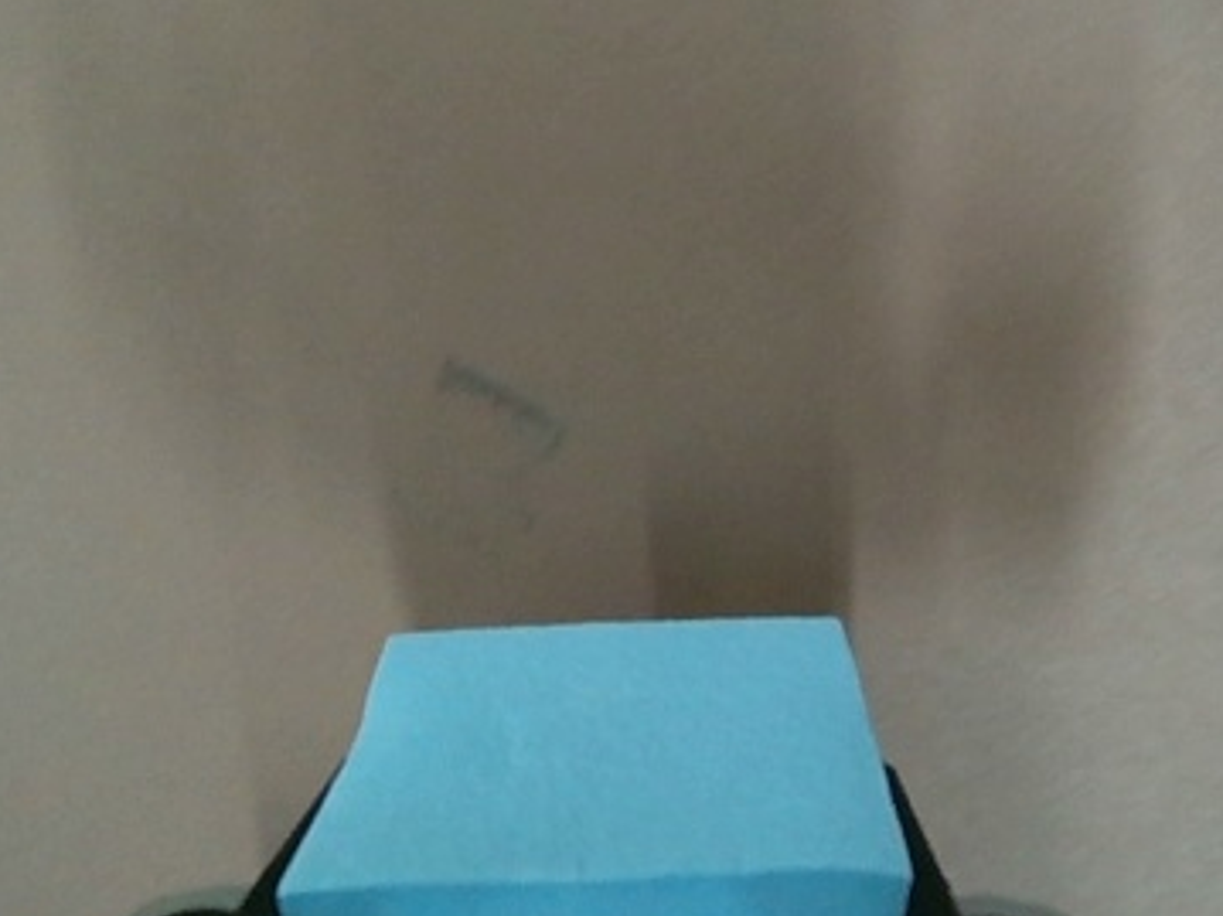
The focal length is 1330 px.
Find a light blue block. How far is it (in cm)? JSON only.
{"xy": [597, 887], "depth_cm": 11.7}
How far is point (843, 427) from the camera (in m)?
0.178
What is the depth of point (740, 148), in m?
0.173
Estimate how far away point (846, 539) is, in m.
0.182
